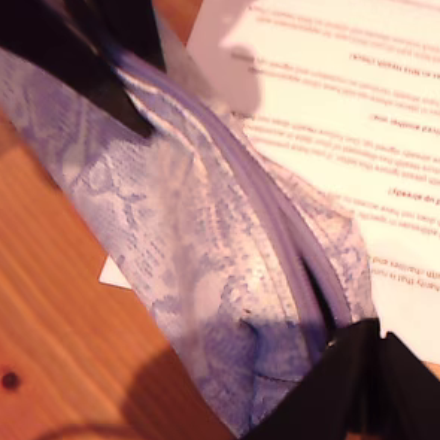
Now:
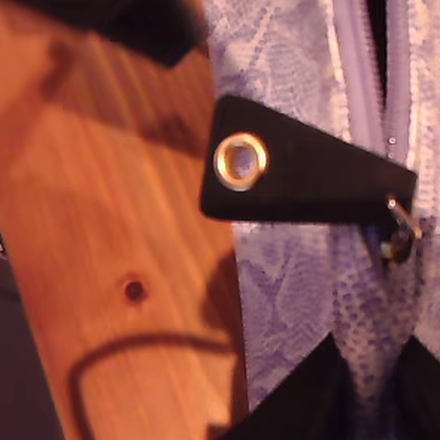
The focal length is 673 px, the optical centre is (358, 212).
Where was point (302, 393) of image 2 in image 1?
on the gripper
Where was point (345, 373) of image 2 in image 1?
on the gripper
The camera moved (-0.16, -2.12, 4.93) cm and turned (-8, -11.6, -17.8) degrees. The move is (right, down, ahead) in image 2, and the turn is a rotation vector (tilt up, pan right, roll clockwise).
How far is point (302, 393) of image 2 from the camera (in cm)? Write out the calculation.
Same point in image 1: it moves with the camera, so can't triangulate
Estimated depth ≈ 10.2 cm
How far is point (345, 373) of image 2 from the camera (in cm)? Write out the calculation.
Same point in image 1: it moves with the camera, so can't triangulate
Estimated depth ≈ 11.3 cm
